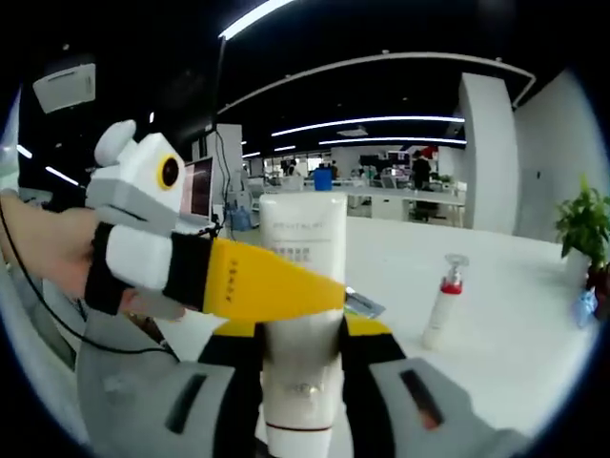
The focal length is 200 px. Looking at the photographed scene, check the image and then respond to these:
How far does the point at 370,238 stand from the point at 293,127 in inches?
198.72

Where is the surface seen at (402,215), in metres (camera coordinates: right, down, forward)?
(1.240, -0.155, 2.277)

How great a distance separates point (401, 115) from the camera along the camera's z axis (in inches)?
148.78

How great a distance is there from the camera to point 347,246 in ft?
2.490

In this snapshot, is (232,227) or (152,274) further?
(232,227)

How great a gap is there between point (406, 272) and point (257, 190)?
3.417 metres

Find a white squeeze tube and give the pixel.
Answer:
(301,258)

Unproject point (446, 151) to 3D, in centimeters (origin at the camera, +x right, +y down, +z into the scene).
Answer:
(395.7, -210.9, 417.8)

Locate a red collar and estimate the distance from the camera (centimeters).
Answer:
(452, 288), 21.7 centimeters

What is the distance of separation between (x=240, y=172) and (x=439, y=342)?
4356 millimetres

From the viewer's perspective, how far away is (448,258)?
0.754 feet

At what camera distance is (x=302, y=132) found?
5.227 metres

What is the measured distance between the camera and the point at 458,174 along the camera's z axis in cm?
397.2

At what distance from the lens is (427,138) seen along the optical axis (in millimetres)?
4462

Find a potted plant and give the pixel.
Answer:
(581,210)

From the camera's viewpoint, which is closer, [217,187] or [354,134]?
[217,187]

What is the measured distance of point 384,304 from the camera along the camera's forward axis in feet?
1.291

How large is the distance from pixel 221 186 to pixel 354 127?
3.987 metres

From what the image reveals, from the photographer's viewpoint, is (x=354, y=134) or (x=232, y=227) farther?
(x=354, y=134)

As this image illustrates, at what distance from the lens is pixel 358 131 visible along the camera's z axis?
5163 millimetres
